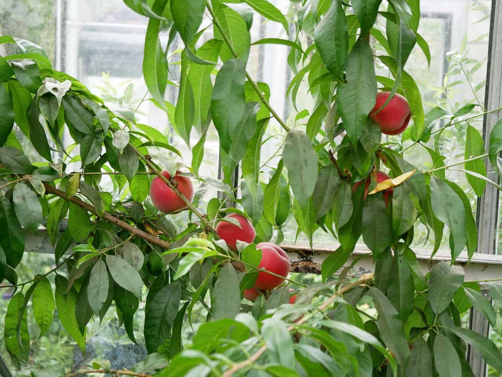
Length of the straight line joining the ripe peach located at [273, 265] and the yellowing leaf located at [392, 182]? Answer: 0.27 m
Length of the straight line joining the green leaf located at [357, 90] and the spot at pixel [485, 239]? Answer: 0.95 m
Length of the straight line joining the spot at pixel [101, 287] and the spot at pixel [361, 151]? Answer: 0.48 m
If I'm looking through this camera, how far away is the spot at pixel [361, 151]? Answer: 1.17 m
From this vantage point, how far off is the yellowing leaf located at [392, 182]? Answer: 1.15 m
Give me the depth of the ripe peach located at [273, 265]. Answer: 1.32 m
